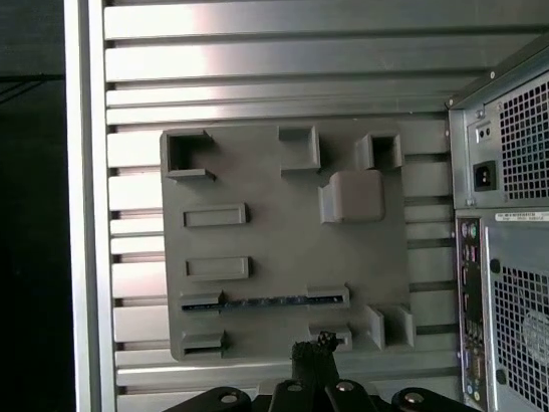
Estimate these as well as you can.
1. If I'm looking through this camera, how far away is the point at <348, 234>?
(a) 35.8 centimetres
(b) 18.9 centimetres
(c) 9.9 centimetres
(a)
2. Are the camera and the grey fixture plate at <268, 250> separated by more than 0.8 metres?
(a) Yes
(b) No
(b)
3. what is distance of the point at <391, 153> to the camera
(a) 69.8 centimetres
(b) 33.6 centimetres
(b)
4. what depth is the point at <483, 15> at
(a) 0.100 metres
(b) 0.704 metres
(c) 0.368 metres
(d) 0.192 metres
(c)
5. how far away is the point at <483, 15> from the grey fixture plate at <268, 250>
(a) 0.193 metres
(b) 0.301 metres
(b)
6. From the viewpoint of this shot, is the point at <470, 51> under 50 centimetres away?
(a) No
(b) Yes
(b)
